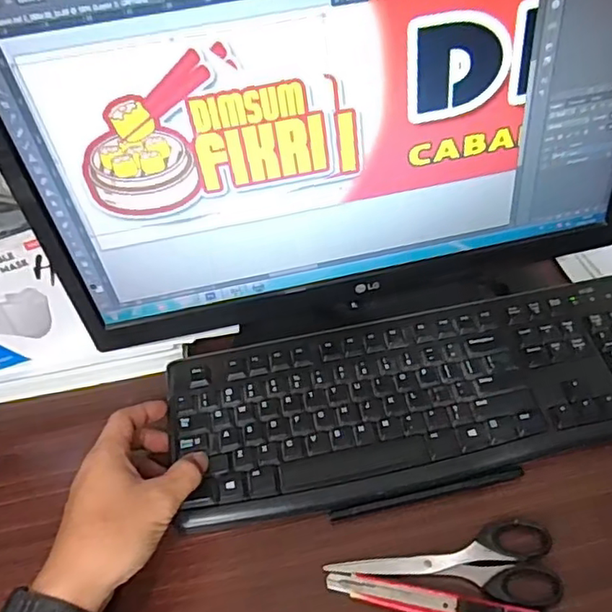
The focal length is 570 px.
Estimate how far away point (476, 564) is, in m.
0.388
